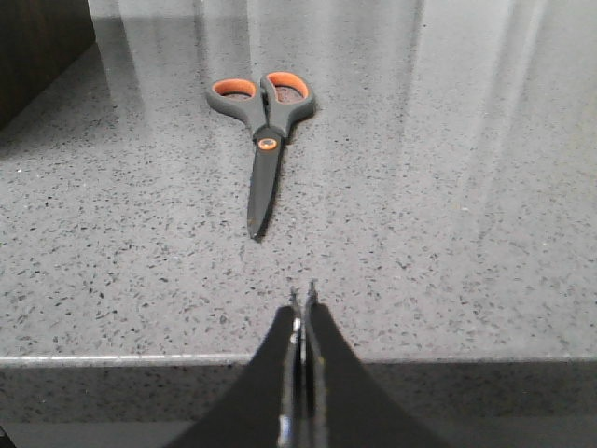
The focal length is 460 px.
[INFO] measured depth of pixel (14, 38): 31.6 cm.
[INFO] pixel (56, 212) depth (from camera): 23.4 cm.
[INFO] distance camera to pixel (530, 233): 22.6 cm.
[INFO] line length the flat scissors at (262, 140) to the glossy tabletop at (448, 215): 11.8 cm.
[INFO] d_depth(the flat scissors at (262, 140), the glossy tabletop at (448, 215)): 4.2 cm.
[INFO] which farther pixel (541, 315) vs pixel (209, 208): Pixel (209, 208).
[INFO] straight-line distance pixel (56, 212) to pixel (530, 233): 23.7 cm.
